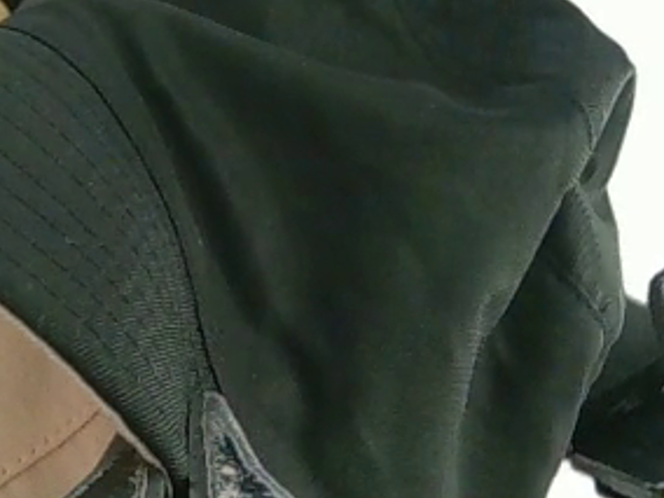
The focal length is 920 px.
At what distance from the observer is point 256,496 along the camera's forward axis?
0.096 metres

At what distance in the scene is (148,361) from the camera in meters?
0.132

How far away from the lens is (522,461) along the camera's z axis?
0.729ft

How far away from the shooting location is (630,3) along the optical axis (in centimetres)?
81.7

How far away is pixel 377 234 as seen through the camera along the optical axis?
0.192m

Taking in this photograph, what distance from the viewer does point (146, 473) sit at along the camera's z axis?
10.7cm

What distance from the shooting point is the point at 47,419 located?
16.5 centimetres

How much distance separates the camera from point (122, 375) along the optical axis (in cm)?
12.6

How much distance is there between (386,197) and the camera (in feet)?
0.637
